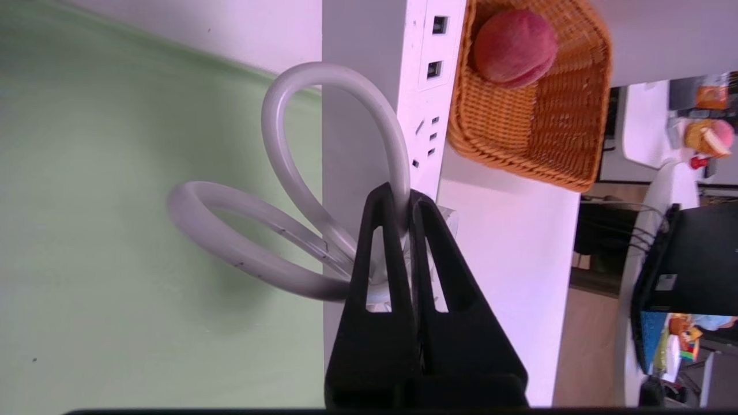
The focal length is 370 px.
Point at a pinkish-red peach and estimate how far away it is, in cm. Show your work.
Position in the image: (515, 47)
Edge pixels: (479, 30), (551, 66)
Size in the image = √((551 - 479)² + (66 - 30)²) = 80 px
Physical size ≈ 7.8 cm
Depth = focal length · physical size / size in the image = 370 · 7.8 / 80 = 36.1 cm
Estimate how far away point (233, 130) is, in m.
0.250
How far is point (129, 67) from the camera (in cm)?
20.9
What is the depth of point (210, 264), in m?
0.247
